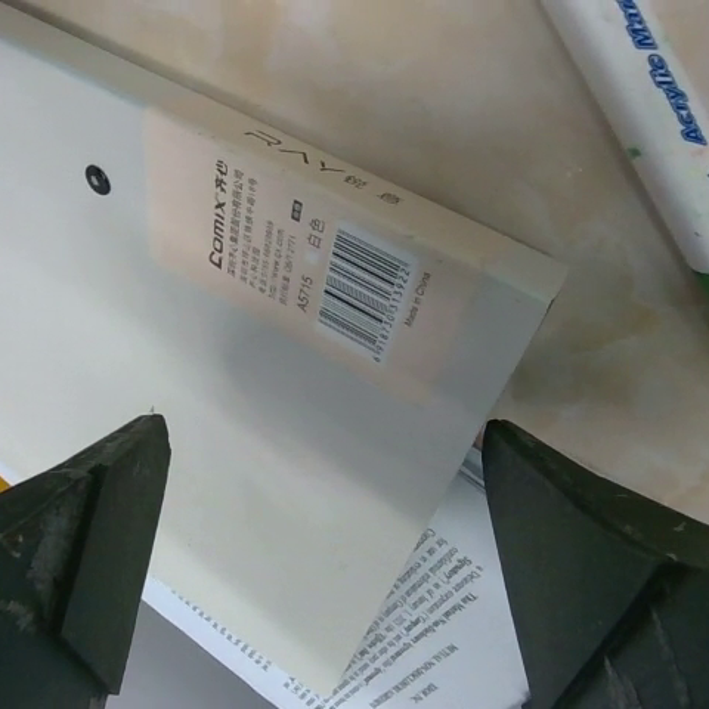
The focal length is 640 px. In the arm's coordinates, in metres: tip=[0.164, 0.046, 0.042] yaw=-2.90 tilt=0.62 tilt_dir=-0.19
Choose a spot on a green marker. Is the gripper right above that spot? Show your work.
Green marker: at (708, 235)
Going straight down, the gripper lands at: (349, 407)
Offset right in the image ≈ 0.061 m
Offset up in the image ≈ 0.058 m
Image right, in the arm's axes = (cos(yaw), sin(yaw)) = (cos(-2.90), sin(-2.90)) = (-0.971, -0.239)
Image up, in the arm's axes = (-sin(yaw), cos(yaw)) = (0.239, -0.971)
Move = offset right · image right + offset up · image up = 0.061 · (-0.971, -0.239) + 0.058 · (0.239, -0.971) = (-0.045, -0.071) m
Target = tip + move = (0.164, 0.046) + (-0.045, -0.071) = (0.119, -0.025) m
Distance to move = √((-0.045)² + (-0.071)²) = 0.084 m
Lined up (within 0.02 m)? 0.084 ≥ 0.02, so no
